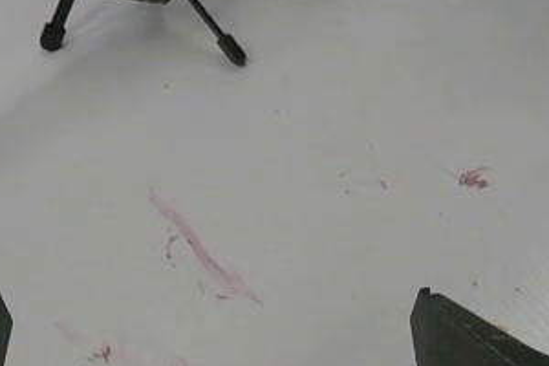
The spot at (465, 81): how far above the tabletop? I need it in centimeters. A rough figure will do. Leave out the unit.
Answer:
0
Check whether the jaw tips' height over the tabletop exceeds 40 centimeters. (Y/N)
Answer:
N
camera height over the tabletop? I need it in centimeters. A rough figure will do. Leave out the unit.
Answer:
36
